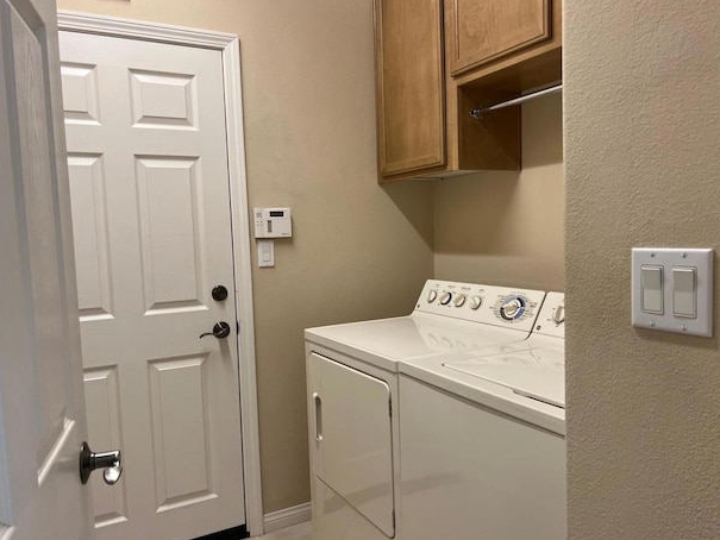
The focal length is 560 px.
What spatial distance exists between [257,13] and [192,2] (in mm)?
259

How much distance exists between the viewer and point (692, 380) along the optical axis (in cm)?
70

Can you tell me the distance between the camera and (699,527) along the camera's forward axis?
70 centimetres

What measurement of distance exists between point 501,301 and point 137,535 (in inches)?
65.8

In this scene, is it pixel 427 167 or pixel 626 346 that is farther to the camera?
pixel 427 167

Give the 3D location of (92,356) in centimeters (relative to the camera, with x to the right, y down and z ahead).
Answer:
(-99, 32, 210)

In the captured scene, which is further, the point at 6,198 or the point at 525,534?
the point at 525,534

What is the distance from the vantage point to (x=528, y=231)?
86.9 inches

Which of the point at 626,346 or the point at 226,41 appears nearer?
the point at 626,346

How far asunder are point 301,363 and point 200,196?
83 centimetres

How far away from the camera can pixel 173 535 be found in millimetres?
2265

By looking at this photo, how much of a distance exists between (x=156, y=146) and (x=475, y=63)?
3.99 ft

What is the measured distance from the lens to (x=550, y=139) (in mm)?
2092

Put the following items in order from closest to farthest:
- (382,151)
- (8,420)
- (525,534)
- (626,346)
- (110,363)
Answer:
(8,420) < (626,346) < (525,534) < (110,363) < (382,151)

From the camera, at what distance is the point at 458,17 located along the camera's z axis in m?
1.99

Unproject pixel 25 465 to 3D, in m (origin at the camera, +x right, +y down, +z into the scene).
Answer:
(-0.35, 0.20, 0.59)

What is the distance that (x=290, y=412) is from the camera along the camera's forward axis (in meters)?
2.47

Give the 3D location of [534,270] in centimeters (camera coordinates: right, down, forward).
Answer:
(68, 0, 219)

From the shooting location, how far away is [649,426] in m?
0.75

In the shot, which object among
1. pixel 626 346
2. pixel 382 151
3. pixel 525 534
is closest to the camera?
pixel 626 346

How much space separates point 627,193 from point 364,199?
187 cm

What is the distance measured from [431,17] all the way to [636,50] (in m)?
1.53

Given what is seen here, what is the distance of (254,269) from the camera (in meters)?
2.35
